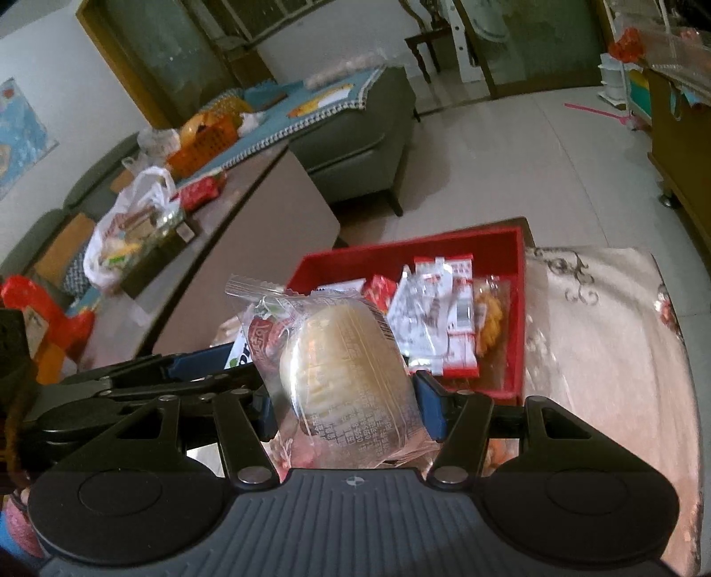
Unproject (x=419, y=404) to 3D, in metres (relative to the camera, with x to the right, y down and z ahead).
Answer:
(0.023, 0.036, 0.111)

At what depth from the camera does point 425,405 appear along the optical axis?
107mm

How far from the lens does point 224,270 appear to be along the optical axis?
1.793ft

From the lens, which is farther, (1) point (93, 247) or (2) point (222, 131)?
(2) point (222, 131)

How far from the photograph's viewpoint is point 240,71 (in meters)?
2.294

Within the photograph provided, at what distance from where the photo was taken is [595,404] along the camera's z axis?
217mm

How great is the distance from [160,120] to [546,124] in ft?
7.894

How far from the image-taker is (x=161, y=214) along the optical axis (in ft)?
2.250

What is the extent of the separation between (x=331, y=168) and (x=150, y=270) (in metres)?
0.553

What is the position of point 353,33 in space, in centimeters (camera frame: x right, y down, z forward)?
(-1.1, -230.0, 217.1)

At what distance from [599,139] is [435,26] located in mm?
1941

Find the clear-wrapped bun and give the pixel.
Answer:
[345, 377]

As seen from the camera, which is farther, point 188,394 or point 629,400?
point 629,400

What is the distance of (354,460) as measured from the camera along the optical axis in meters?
0.102

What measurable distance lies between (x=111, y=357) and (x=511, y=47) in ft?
6.320

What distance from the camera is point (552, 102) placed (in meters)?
1.101

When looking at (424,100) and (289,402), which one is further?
(424,100)

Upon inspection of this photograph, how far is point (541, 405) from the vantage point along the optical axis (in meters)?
0.079
